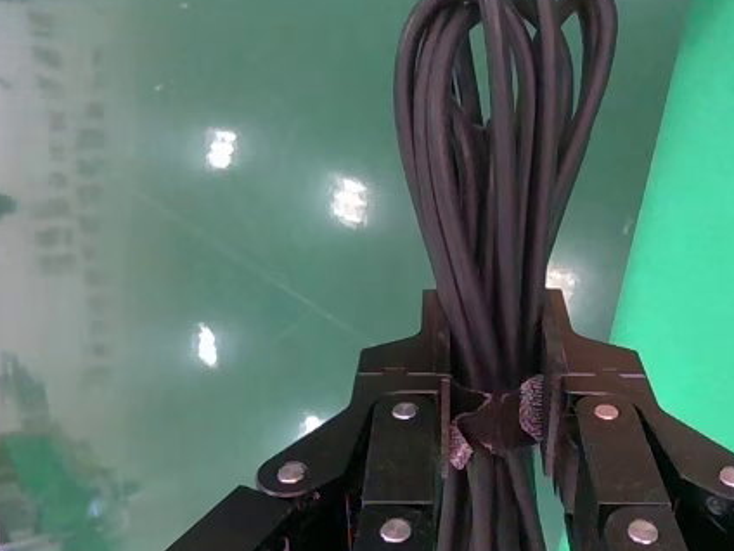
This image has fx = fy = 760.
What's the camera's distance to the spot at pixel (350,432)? Around 12.0 cm.
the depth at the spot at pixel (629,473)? Around 10.1 cm.
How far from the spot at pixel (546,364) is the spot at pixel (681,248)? Around 30.0 cm.
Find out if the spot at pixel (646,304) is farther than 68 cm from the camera No.
